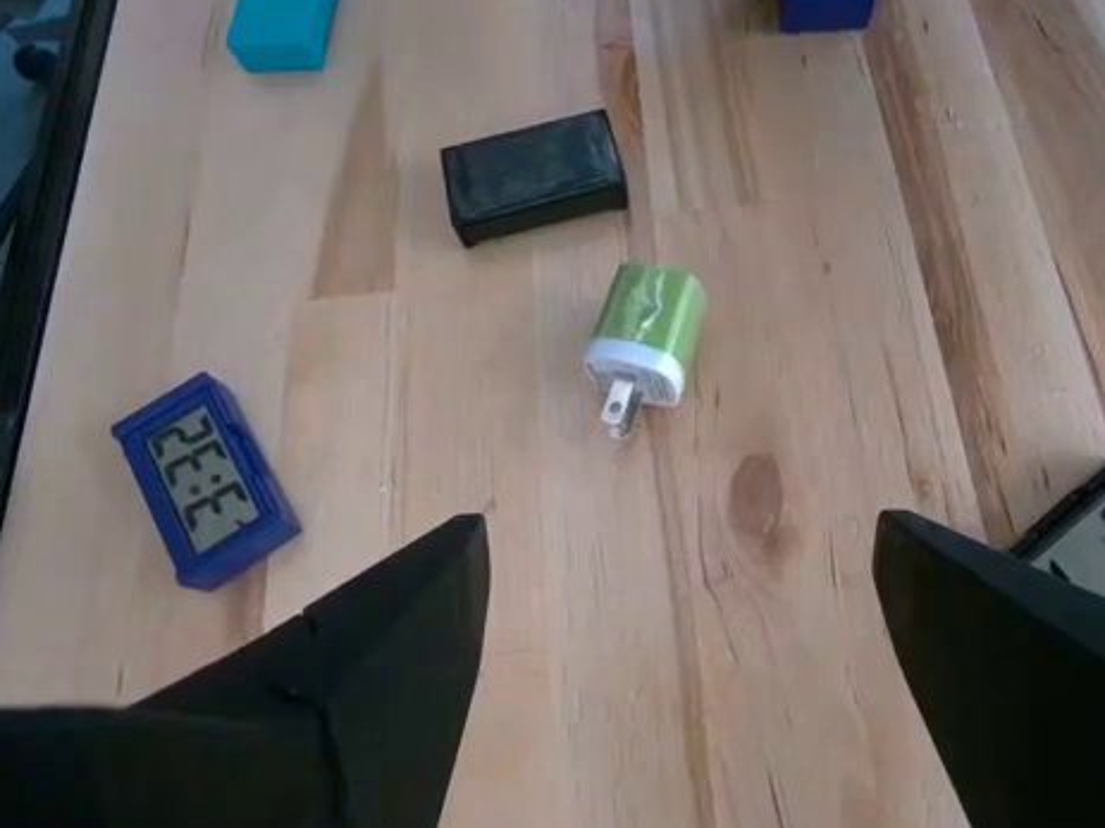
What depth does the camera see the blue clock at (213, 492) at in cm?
24.2 cm
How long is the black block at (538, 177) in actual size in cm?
6.1 cm
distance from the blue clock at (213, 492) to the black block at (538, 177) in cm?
14.9 cm
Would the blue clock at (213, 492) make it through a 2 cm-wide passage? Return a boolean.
false
